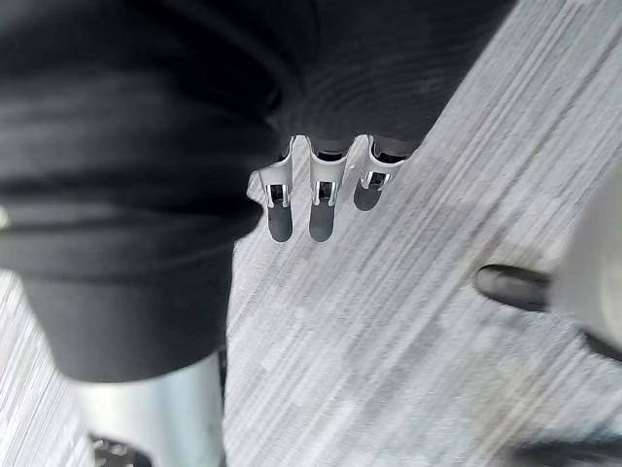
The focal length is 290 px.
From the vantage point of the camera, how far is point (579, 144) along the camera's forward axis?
1.462 ft

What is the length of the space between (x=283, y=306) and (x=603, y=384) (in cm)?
54.0

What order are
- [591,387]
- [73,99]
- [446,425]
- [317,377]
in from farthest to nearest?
1. [317,377]
2. [446,425]
3. [591,387]
4. [73,99]

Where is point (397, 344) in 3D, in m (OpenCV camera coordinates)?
(0.176, 0.184, 0.540)

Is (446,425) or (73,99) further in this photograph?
(446,425)

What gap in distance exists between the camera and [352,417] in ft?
1.863

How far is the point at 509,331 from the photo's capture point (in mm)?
473

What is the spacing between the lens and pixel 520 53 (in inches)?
19.09

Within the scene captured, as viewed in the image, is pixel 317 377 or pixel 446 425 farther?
pixel 317 377

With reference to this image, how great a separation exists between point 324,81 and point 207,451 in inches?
3.23

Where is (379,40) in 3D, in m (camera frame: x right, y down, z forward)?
(0.014, -0.037, 0.053)

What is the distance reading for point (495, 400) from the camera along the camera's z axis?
1.562ft

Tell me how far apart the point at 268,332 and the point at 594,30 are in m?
0.789

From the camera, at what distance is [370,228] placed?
0.573m

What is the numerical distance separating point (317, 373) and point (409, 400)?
180mm

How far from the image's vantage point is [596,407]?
419 millimetres

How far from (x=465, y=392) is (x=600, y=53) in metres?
0.580

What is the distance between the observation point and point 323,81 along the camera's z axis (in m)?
0.063

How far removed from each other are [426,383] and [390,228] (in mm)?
285

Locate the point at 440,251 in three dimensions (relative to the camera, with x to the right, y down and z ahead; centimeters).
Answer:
(24.5, 1.2, 51.8)

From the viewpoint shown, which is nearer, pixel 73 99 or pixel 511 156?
pixel 73 99

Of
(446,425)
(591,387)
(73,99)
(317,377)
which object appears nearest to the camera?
(73,99)

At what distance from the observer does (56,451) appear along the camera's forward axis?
1.048 m
